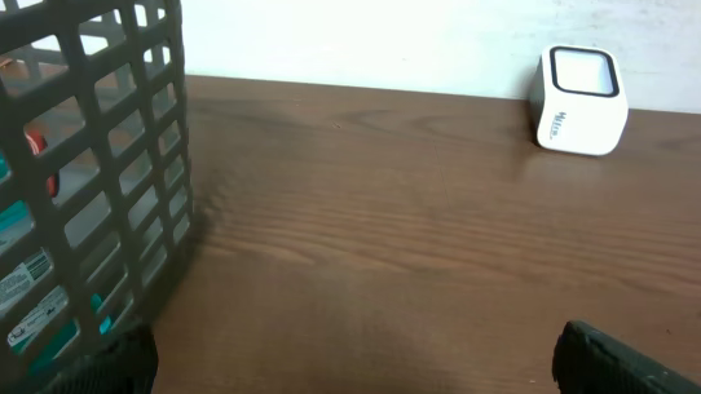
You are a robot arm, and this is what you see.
<question>In the end effector's frame, what displacement reaches the grey basket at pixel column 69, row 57?
A) 104 mm to the right, 51 mm up, 89 mm forward
B) 104 mm to the left, 51 mm down, 89 mm forward
C) 104 mm to the left, 51 mm up, 89 mm forward
D) 104 mm to the right, 51 mm down, 89 mm forward</question>
<answer>C</answer>
